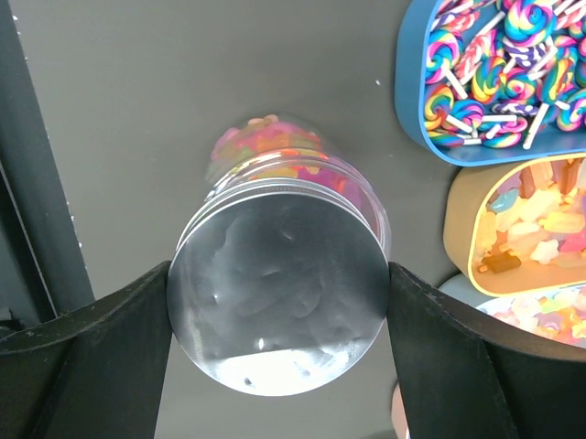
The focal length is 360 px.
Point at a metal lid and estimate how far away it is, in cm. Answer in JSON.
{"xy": [277, 287], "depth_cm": 12.9}
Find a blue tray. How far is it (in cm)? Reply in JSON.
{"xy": [552, 142], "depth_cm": 21.8}
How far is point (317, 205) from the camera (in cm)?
12.2
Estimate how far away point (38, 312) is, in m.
0.255
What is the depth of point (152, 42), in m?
0.191
